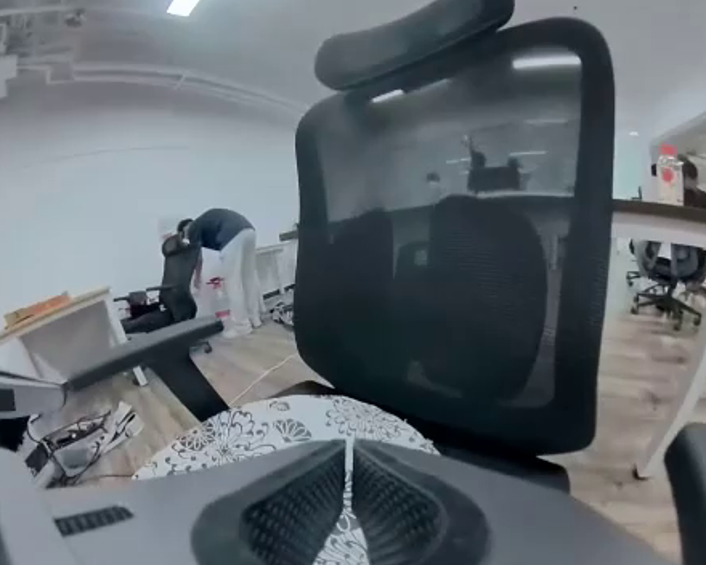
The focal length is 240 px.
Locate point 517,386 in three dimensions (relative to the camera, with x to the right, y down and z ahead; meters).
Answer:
(0.182, 0.108, 0.221)

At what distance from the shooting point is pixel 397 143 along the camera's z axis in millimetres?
330

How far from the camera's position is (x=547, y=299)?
0.688 feet

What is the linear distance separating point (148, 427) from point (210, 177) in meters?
2.647

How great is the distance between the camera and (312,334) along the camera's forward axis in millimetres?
413

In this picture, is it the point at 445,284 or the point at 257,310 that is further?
the point at 257,310

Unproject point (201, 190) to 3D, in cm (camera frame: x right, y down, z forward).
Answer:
(-168.9, -109.0, 245.5)

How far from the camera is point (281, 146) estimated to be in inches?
134.48

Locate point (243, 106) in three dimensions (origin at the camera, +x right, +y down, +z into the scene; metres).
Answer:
(-1.437, -2.411, 2.822)

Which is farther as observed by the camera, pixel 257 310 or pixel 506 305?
pixel 257 310

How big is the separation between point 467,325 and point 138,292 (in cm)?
218.1

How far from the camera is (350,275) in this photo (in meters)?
0.361

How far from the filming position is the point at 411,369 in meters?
0.301

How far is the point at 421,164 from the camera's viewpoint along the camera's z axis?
305mm

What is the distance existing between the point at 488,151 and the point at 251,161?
11.322 ft

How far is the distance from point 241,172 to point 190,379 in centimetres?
321.4

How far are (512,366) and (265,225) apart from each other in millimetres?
3385

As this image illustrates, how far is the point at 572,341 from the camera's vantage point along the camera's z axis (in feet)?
0.625

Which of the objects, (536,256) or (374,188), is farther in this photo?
(374,188)

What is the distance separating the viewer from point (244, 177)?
2923mm

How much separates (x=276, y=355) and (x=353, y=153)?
1.433 metres

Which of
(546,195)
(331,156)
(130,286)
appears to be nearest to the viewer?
(546,195)

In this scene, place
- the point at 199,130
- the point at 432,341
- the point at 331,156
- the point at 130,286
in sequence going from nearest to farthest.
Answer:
the point at 432,341
the point at 331,156
the point at 130,286
the point at 199,130
